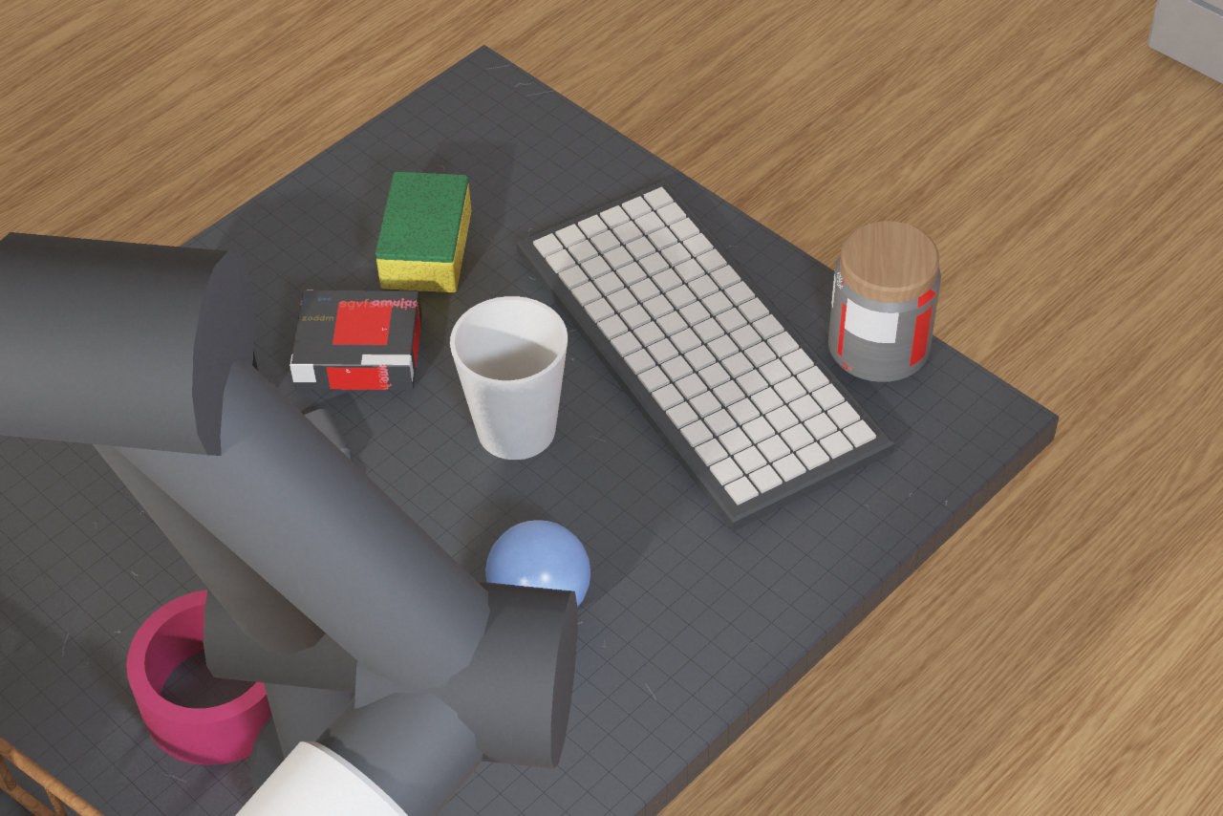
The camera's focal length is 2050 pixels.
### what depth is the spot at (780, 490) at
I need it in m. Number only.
1.36

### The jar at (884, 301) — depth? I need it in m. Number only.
1.38

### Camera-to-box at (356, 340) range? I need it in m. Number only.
1.44

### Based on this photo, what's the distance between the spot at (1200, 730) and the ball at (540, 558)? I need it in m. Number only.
1.01

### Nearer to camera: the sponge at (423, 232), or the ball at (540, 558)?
ball

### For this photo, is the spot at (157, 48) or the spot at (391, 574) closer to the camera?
spot at (391, 574)

